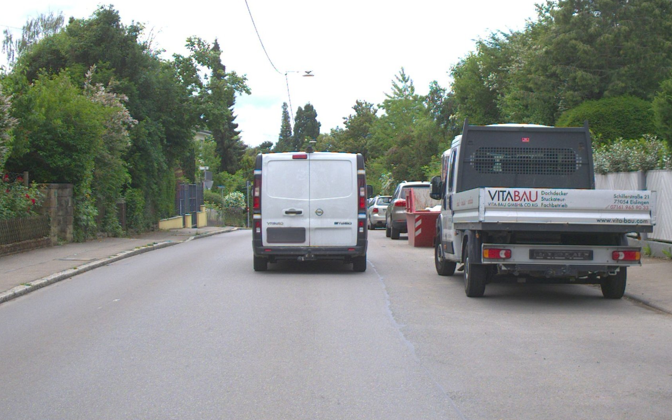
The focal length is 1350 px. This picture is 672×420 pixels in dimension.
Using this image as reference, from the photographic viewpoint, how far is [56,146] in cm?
3233

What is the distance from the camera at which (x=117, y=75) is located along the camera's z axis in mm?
43280

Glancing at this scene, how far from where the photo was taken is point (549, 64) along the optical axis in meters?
34.3

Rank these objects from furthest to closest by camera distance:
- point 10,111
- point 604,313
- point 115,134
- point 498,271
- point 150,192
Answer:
1. point 150,192
2. point 115,134
3. point 10,111
4. point 498,271
5. point 604,313

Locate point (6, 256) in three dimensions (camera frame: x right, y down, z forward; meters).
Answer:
(-5.92, 0.83, 24.21)

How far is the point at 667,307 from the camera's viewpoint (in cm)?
1605

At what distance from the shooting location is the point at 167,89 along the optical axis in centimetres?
4574

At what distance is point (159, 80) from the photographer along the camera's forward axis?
1782 inches

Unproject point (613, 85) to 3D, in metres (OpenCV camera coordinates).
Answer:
(6.80, -3.03, 33.22)

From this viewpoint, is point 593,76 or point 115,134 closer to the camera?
point 593,76

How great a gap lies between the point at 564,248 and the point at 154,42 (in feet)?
104

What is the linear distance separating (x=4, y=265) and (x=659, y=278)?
10325 mm

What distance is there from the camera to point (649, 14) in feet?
109

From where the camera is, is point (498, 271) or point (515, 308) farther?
point (498, 271)

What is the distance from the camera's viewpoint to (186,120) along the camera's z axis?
48.0m

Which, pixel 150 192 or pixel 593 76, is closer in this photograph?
pixel 593 76

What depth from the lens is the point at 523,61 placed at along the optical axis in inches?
1492

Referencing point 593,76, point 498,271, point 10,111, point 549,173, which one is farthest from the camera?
point 593,76

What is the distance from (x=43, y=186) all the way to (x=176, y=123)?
50.0ft

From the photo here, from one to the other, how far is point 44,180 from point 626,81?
13.8m

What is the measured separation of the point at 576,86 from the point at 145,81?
15760 mm

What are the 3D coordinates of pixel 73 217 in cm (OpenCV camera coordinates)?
(-623, 17, 3209)

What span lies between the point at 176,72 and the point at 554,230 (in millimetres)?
30686
